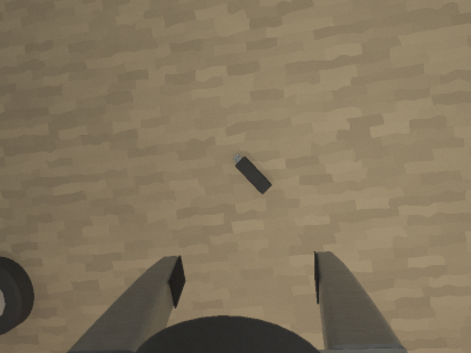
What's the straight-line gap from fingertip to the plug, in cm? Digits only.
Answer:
20.8
